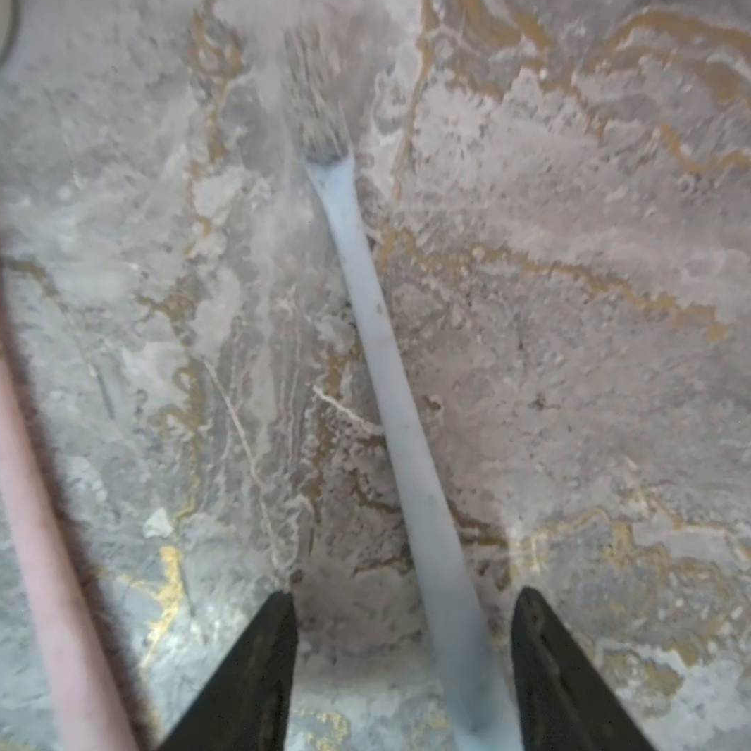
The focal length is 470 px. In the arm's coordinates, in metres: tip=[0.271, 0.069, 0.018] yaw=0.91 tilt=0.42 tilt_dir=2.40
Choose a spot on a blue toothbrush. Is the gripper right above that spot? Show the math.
Blue toothbrush: at (402, 409)
Where the gripper would land: (410, 598)
Gap right in the picture ~ -0.002 m
Gap up in the picture ~ 0.039 m
Picture right, in the arm's axes = (cos(yaw), sin(yaw)) = (cos(0.91), sin(0.91)) = (0.614, 0.790)
Picture up, in the arm's axes = (-sin(yaw), cos(yaw)) = (-0.790, 0.614)
Move = gap right * picture right + gap up * picture up = -0.002 * (0.614, 0.790) + 0.039 * (-0.790, 0.614) = (-0.032, 0.022) m
Goal = tip + move = (0.271, 0.069) + (-0.032, 0.022) = (0.239, 0.091) m
Distance to move = sqrt((-0.032)**2 + 0.022**2) = 0.039 m
Lined up (within 0.02 m)? 0.039 >= 0.02, so no
